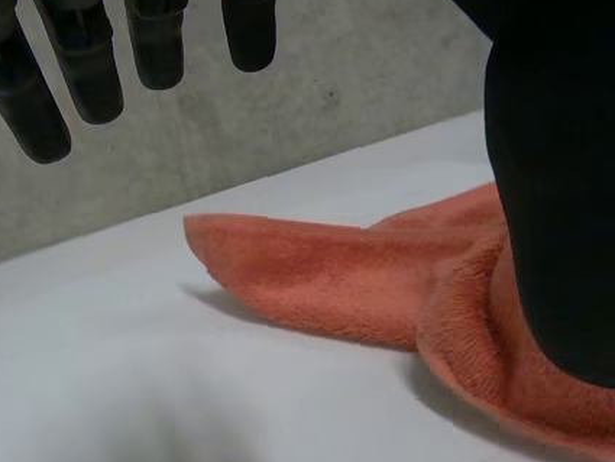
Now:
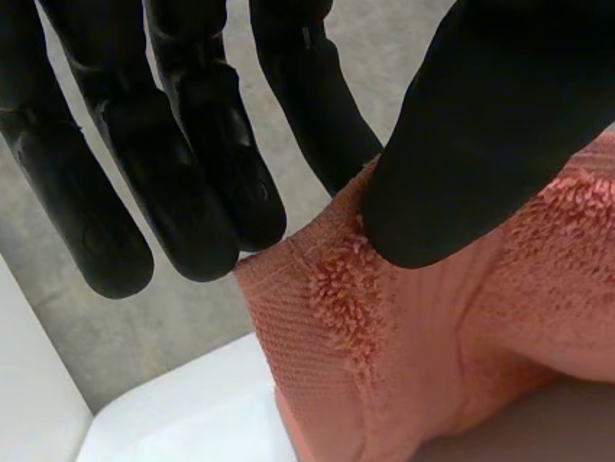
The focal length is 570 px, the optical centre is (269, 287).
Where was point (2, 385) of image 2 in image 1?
out of view
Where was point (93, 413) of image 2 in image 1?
out of view
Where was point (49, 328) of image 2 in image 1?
out of view
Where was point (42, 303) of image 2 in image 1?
out of view
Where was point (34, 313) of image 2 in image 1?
out of view
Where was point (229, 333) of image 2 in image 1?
out of view
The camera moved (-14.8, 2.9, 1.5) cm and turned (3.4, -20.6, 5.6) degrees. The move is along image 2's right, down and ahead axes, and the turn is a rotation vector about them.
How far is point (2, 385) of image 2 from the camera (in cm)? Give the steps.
Same point in image 1: out of view, so can't triangulate
Depth by eye ≈ 47.8 cm
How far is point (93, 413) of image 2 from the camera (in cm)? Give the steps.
Same point in image 1: out of view, so can't triangulate
Depth by eye ≈ 66.8 cm
